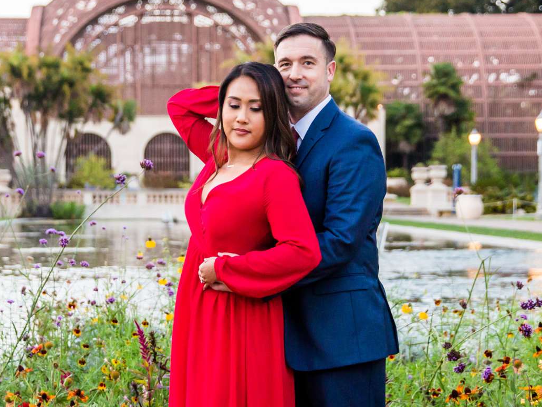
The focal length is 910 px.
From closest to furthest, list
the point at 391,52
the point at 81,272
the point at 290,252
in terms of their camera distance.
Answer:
the point at 290,252, the point at 81,272, the point at 391,52

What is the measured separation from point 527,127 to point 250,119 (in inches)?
1647

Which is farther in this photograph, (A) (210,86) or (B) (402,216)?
(B) (402,216)

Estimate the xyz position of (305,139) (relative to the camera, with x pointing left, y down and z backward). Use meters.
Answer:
(-0.10, -0.19, -2.68)

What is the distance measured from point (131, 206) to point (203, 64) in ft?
42.0

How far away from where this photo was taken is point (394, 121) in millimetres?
39962

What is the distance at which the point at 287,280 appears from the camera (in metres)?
2.40

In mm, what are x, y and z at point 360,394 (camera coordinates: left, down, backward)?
(-250, 538, -2552)

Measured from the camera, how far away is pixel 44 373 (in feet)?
12.6

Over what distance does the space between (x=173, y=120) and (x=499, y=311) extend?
2.46m

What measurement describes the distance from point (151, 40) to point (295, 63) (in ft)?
127

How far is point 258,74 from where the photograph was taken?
2488 millimetres

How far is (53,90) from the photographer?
25781 mm

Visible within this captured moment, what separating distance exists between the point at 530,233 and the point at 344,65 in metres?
13.7

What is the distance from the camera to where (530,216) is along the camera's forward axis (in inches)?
1040

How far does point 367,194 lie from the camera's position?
99.9 inches

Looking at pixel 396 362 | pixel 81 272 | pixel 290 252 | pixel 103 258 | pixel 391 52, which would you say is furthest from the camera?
pixel 391 52

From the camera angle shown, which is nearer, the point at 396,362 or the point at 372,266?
the point at 372,266

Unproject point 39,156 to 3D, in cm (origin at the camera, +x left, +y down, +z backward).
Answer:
(143, -29, -553)

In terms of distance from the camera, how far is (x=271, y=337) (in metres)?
2.49

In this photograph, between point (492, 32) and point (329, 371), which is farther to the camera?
point (492, 32)

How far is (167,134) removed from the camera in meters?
41.1

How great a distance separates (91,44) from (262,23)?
7600 mm
